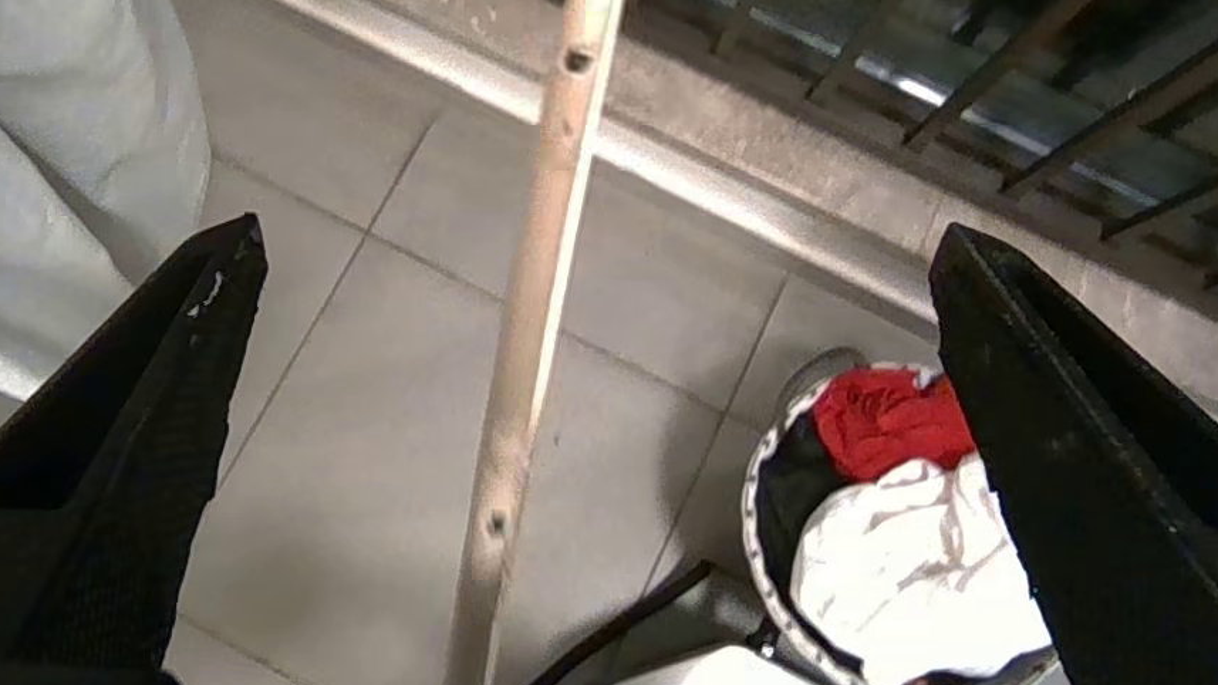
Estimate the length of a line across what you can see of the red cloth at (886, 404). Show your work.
Actual size ≈ 11.2 cm
Opposite edges: (879, 364), (897, 465)
Size in pixels = √((897 − 879)² + (465 − 364)²) = 103 px
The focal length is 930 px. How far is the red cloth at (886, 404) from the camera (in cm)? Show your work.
Depth = focal length × actual size ÷ size in pixels = 930 × 11.2 ÷ 103 = 101.1 cm
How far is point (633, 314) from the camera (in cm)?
138.4
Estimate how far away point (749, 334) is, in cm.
137.5
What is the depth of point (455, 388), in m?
1.359
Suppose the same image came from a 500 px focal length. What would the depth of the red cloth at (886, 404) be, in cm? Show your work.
Depth = focal length × actual size ÷ size in pixels = 500 × 11.2 ÷ 103 = 54.4 cm
